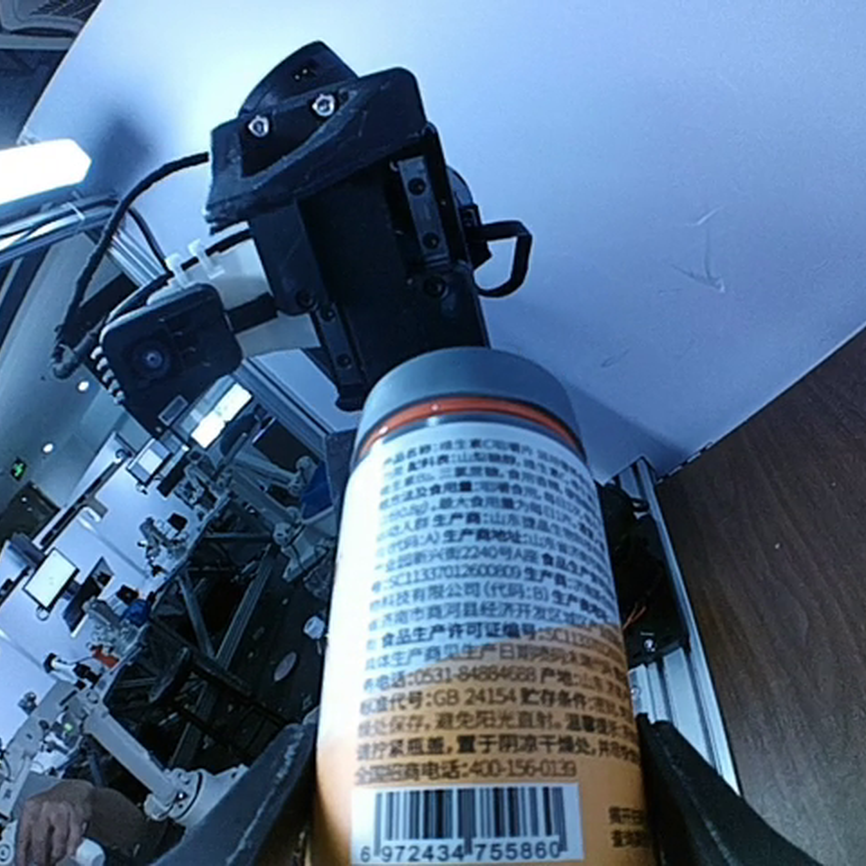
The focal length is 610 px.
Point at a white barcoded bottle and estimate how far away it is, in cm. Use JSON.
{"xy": [479, 726], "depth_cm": 6.9}
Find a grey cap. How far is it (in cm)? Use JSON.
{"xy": [473, 370], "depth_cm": 11.8}
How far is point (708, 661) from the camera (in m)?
0.49
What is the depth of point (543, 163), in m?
0.62
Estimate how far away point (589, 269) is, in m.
0.68
